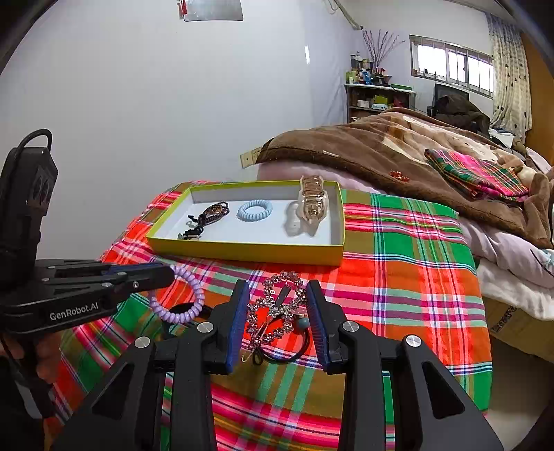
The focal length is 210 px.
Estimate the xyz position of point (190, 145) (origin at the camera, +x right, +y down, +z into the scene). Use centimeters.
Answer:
(-42.6, -43.9, 94.5)

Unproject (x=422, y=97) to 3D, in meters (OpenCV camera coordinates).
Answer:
(1.617, -1.481, 1.559)

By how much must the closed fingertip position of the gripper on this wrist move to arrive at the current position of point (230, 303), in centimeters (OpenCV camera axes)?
(-2.3, -0.3, -3.3)

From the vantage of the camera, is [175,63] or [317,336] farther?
[175,63]

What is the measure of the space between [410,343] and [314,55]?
6.425ft

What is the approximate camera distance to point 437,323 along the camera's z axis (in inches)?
6.03

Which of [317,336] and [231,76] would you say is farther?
[231,76]

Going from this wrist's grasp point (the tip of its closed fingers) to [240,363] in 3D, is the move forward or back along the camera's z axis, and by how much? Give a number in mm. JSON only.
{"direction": "forward", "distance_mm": 32}

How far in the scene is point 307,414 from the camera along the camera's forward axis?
12.1 cm

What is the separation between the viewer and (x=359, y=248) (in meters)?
0.252

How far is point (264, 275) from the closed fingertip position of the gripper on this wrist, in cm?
11.2

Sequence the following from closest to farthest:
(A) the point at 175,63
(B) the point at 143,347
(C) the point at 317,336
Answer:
(B) the point at 143,347 < (C) the point at 317,336 < (A) the point at 175,63

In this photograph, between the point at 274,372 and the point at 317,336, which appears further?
the point at 274,372

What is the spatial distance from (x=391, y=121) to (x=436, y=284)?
875 mm

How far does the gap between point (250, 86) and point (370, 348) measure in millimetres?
1346

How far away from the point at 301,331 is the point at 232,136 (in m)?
1.156

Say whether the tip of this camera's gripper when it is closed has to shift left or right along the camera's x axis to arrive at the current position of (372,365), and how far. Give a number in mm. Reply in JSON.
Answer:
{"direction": "right", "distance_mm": 31}

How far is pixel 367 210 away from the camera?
0.310 m

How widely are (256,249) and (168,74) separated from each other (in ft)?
3.229

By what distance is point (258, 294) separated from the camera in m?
0.222

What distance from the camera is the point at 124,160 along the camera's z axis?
71.9 centimetres

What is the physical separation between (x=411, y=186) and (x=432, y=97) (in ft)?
7.340

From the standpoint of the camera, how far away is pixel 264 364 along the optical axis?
0.524 ft

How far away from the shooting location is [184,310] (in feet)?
0.657

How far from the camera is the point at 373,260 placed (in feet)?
0.768

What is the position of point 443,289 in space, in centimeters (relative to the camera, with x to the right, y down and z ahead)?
(19.1, 6.4, 18.0)

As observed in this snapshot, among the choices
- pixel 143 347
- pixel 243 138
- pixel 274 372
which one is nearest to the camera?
pixel 143 347
